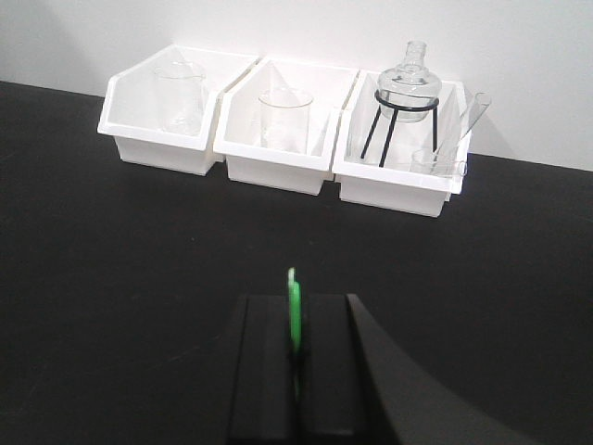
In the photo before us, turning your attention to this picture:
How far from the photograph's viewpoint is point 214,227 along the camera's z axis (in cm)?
54.6

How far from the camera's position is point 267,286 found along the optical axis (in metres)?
0.468

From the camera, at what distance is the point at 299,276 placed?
48.4cm

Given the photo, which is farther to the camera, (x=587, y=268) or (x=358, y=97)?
(x=358, y=97)

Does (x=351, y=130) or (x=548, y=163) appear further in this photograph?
(x=548, y=163)

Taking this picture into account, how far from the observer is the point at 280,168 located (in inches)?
23.56

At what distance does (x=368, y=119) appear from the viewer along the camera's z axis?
67.1 centimetres

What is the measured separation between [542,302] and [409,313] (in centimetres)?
14.5

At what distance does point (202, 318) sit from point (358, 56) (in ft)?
1.582

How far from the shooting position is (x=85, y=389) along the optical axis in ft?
1.194

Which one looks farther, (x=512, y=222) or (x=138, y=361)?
(x=512, y=222)

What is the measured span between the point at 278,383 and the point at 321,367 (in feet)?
0.033

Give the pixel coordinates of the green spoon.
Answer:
(293, 287)

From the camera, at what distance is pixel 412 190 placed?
56.8 centimetres

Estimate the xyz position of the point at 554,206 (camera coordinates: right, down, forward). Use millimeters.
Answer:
(355, -1, 633)

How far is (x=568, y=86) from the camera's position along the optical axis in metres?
0.675

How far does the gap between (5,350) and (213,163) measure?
355 millimetres

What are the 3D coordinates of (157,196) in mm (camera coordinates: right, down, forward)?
(-179, -14, 594)
